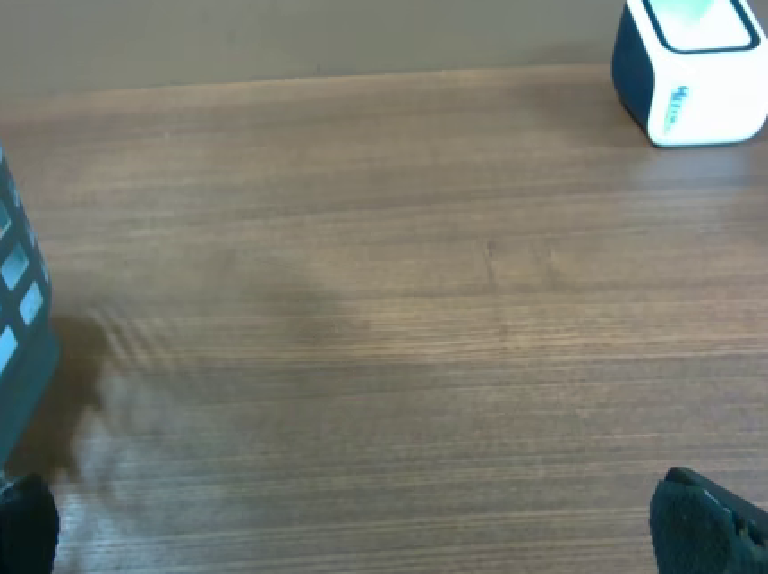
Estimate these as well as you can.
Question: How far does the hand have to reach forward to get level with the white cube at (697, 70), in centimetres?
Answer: 37.1 cm

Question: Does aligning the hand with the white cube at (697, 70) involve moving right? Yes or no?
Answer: Yes

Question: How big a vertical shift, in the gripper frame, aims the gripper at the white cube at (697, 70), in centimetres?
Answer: 3.7 cm up

